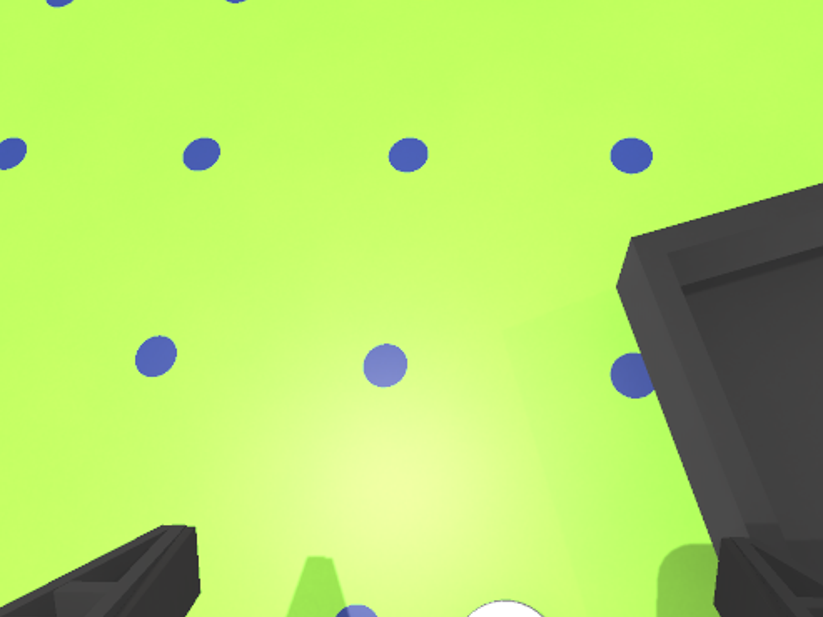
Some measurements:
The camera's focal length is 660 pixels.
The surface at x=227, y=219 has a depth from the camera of 0.145 meters.
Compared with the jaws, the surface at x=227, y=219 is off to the left.
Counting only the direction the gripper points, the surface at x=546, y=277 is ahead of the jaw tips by 0.054 meters.
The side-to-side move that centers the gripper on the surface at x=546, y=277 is 0.017 meters to the right.
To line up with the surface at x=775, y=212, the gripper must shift right.
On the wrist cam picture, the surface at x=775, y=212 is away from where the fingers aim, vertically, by 0.044 meters up.
